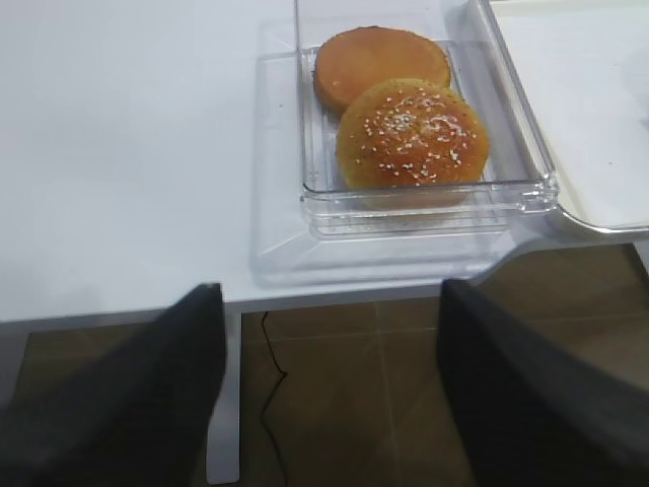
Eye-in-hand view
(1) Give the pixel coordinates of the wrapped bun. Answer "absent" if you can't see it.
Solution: absent
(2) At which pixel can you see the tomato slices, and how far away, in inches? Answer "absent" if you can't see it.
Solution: absent
(3) Give a pixel on a flat brown bun, and its distance along the optical axis in inches. Answer "absent" if you can't see it.
Solution: [381, 64], 14 in
(4) Locate a darker sesame bun and estimate the distance from the camera (inches). Answer "absent" if you can't see it.
Solution: [413, 135], 11 in
(5) Of the spot at [459, 421] and the spot at [272, 234], which is a longer way from the camera?
Solution: the spot at [272, 234]
